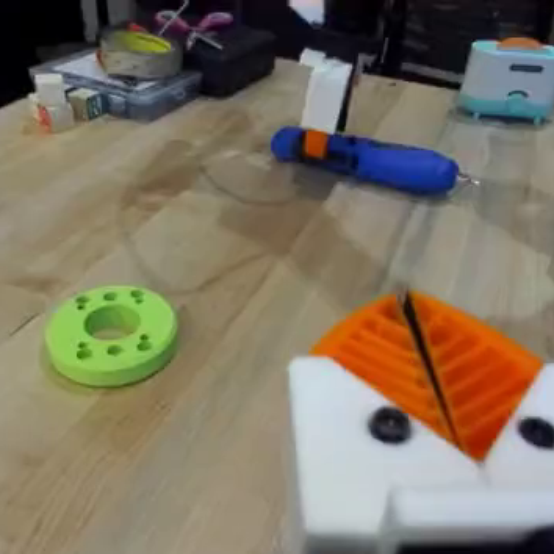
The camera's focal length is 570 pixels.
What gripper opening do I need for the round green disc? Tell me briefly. Best guess: 3.3 inches.
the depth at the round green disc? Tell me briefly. That's 16.1 inches.
